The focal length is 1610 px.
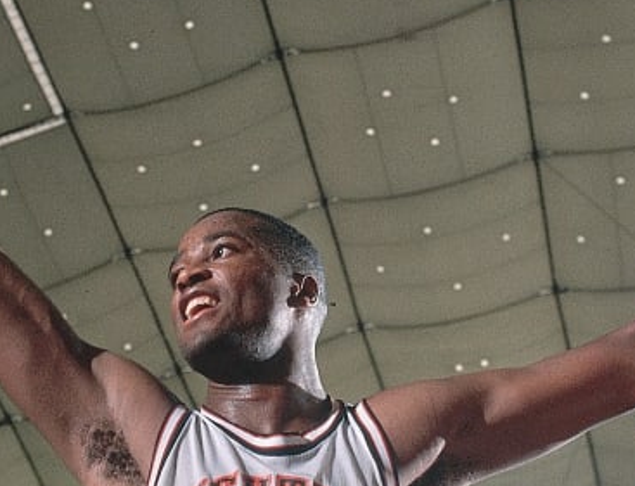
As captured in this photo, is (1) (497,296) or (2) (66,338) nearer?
(2) (66,338)

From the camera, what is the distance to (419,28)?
15221 mm

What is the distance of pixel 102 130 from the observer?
15549mm

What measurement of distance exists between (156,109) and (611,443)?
6862 mm

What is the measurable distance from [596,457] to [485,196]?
157 inches

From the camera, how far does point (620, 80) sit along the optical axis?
1560cm

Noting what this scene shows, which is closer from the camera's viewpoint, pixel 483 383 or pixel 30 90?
pixel 483 383

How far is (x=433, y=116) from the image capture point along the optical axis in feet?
52.0

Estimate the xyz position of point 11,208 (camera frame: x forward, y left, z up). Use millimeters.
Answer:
(15968, 3040, 345)

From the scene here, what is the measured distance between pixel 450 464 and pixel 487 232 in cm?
1317

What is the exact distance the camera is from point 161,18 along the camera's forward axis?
14.8 m

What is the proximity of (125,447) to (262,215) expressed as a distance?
2.46 ft

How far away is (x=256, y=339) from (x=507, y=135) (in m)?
12.6

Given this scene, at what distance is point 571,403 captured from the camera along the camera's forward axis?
3.87m

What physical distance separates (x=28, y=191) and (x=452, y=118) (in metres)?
4.23

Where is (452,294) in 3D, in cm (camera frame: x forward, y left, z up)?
(1739, -145, -56)

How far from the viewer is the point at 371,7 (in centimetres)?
1499

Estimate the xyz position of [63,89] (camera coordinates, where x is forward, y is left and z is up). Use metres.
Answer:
(15.23, 2.40, 1.45)

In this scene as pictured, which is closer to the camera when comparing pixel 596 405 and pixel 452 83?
pixel 596 405

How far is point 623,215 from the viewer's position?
54.5ft

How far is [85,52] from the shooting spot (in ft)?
49.2
